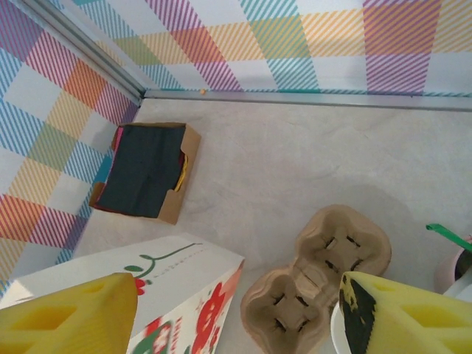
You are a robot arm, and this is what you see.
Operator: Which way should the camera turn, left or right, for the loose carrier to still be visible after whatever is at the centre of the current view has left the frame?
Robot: right
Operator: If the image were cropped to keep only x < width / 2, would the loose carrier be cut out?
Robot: yes
